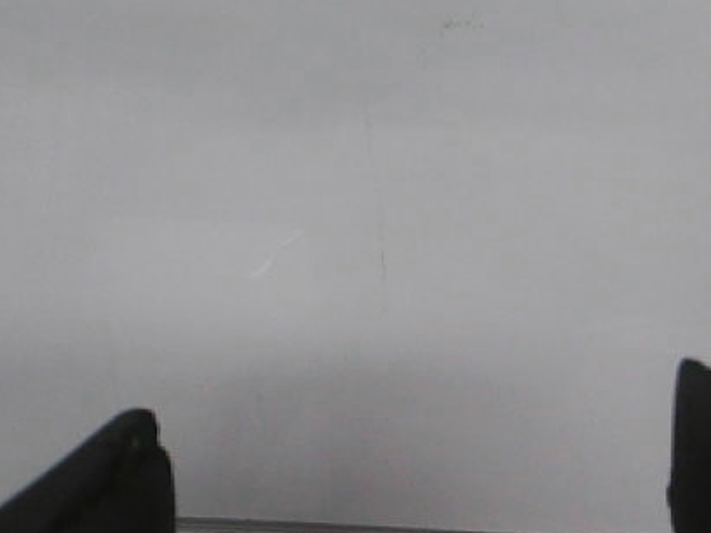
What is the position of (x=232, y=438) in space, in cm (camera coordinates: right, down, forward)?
(-5.4, 7.6, 39.0)

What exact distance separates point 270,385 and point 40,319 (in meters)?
0.10

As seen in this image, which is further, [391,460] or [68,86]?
[391,460]

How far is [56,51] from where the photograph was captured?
288 millimetres

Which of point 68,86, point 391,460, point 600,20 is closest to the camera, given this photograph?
point 600,20

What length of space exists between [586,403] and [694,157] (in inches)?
4.80

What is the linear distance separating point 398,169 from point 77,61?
113 millimetres

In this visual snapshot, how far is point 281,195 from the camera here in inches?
12.40

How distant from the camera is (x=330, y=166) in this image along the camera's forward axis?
30.6cm

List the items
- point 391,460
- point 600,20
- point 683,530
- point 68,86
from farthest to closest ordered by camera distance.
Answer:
point 391,460
point 68,86
point 600,20
point 683,530

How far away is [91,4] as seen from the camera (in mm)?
277

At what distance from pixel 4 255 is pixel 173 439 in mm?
111

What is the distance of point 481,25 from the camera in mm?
271

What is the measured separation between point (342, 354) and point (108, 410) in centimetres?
10.7

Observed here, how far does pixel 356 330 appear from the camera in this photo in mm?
350

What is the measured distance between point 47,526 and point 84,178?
247mm

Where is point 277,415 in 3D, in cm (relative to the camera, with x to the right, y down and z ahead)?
(-3.3, 6.5, 38.0)

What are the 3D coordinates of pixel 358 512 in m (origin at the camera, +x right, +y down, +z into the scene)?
(0.002, 0.117, 0.415)

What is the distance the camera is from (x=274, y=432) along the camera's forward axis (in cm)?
38.7

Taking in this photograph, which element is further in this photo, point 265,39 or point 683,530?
point 265,39

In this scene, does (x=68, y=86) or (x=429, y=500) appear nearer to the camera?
(x=68, y=86)

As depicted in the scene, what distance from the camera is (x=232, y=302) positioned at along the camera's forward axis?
0.34 meters

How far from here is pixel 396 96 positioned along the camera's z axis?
0.29 m
